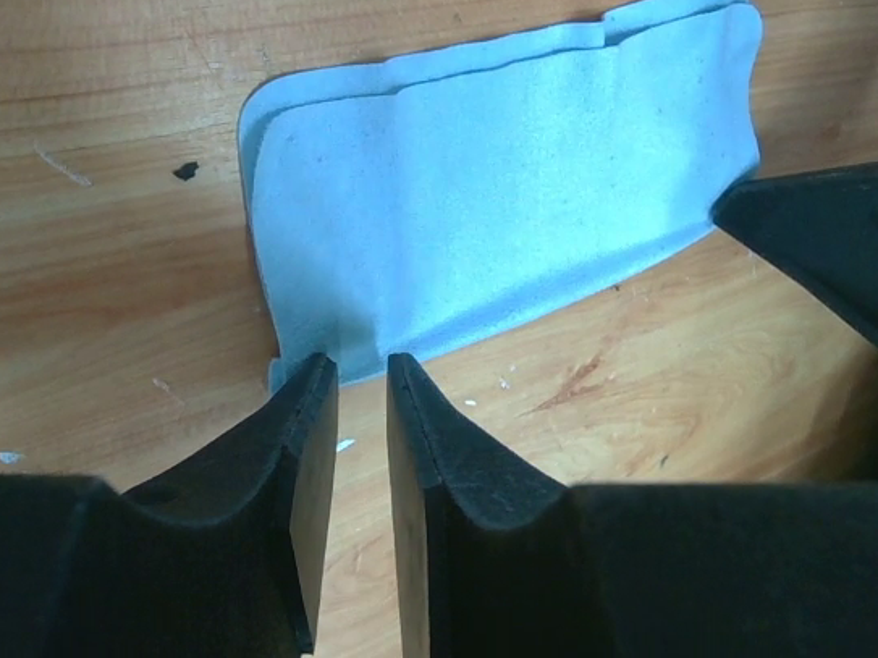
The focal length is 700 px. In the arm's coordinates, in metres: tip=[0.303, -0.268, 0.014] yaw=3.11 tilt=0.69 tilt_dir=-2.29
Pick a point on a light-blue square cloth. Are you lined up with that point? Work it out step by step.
Light-blue square cloth: at (484, 173)
Where the gripper would land if lowered vertically: (344, 355)
Offset right in the picture ~ 0.032 m
Offset up in the picture ~ 0.038 m
Picture right, in the arm's axes = (cos(yaw), sin(yaw)) = (cos(3.11), sin(3.11)) = (-1.000, 0.032)
Picture up, in the arm's axes = (-sin(yaw), cos(yaw)) = (-0.032, -1.000)
Move = offset right * picture right + offset up * picture up = 0.032 * (-1.000, 0.032) + 0.038 * (-0.032, -1.000) = (-0.033, -0.037) m
Goal = tip + move = (0.303, -0.268) + (-0.033, -0.037) = (0.270, -0.305) m
Distance to move = sqrt((-0.033)**2 + (-0.037)**2) = 0.050 m
Lined up (within 0.02 m)? 0.050 >= 0.02, so no
